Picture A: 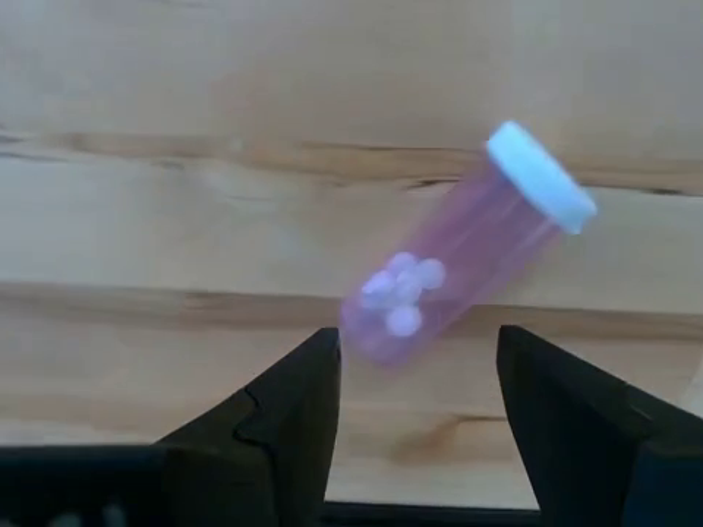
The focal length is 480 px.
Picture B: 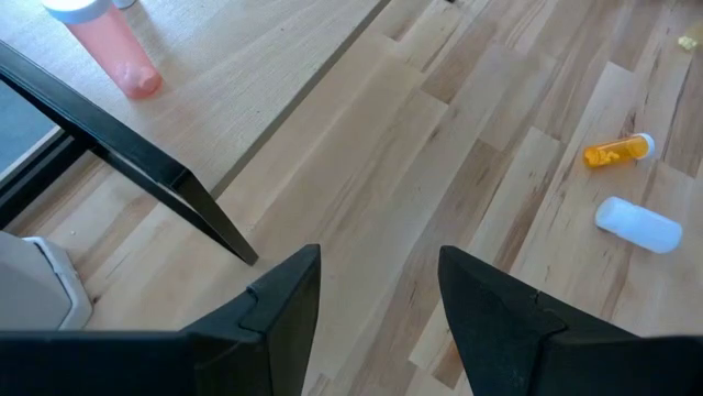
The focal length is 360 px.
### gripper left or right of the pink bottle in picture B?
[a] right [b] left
a

